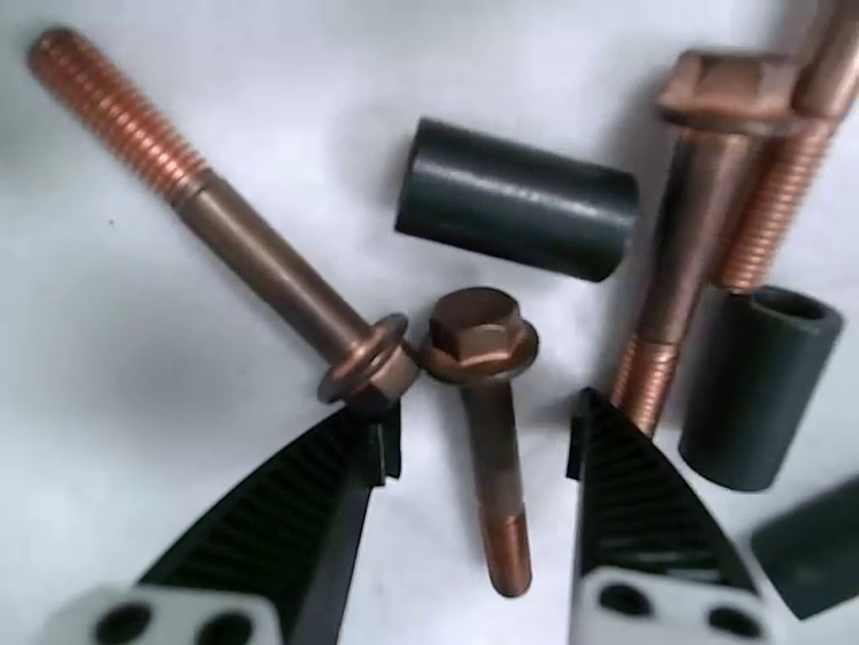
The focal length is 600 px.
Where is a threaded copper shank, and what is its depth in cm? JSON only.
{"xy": [67, 63], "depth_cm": 8.9}
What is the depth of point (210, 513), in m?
0.09
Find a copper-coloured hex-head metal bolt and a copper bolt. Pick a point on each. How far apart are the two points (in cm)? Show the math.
Copper-coloured hex-head metal bolt: at (371, 372), depth ~ 10.3 cm
Copper bolt: at (726, 100), depth ~ 8.3 cm
Gap in the image plane ~ 6.4 cm
Depth gap = 10.3 - 8.3 = 2.0 cm
Distance = sqrt(gap in the image plane**2 + depth gap**2) = sqrt(6.4**2 + 2.0**2) = 6.7 cm
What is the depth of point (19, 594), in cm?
14.5
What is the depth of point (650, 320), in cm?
10.5
